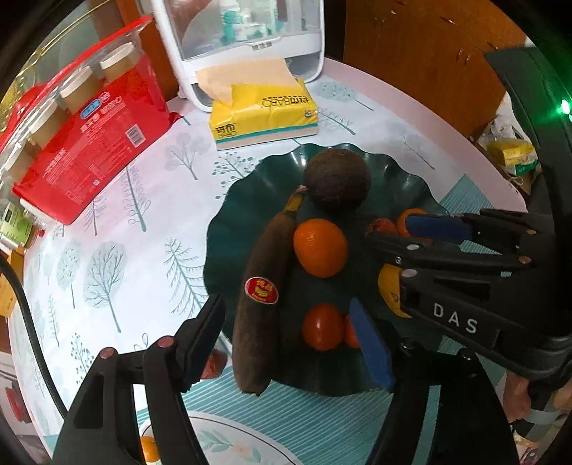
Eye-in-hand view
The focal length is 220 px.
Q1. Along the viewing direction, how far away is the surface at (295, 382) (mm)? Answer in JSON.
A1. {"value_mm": 135}

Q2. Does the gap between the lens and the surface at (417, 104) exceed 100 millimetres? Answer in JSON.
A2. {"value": true}

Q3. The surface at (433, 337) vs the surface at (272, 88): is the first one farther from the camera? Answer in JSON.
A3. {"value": false}

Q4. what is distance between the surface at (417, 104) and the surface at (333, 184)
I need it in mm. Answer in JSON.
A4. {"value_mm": 339}

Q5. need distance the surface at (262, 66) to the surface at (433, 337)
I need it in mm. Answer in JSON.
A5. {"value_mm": 367}

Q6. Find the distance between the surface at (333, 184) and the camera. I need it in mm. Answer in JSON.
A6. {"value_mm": 165}

